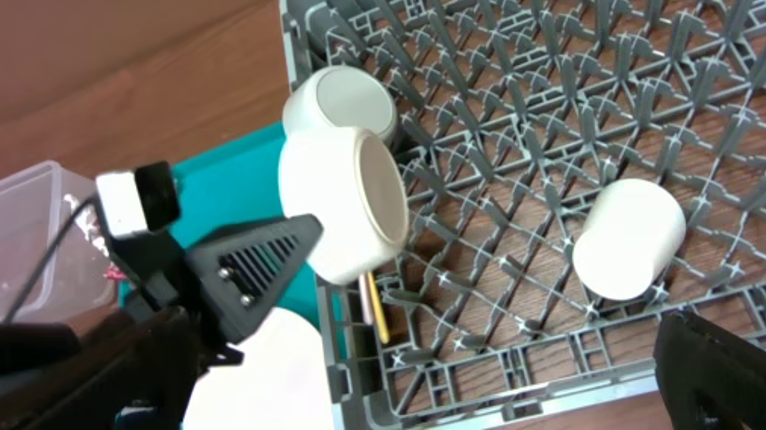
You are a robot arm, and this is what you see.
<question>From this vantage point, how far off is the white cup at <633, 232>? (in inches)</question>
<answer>13.7 inches.</answer>
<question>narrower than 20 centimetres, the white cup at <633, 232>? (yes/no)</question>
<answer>Yes.</answer>
